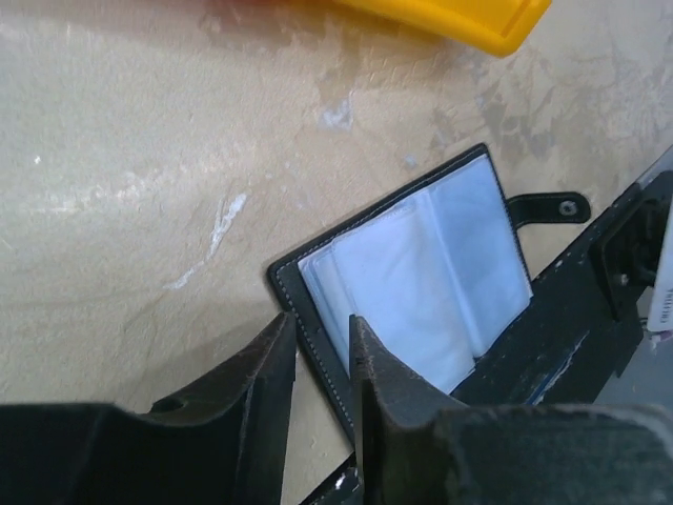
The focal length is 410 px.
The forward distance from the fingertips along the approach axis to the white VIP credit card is 4.6 inches.
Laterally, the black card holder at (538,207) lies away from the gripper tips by 5.1 inches right.
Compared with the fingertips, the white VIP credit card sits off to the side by 11.3 inches right.
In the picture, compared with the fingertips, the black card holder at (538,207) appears higher.
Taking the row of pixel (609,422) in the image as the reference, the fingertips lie above it.
